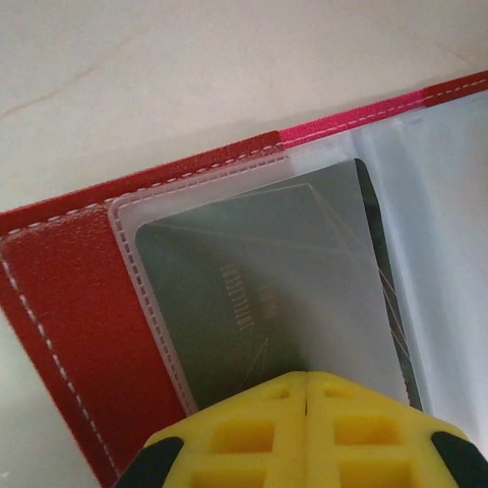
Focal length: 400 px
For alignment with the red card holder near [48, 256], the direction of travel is left.
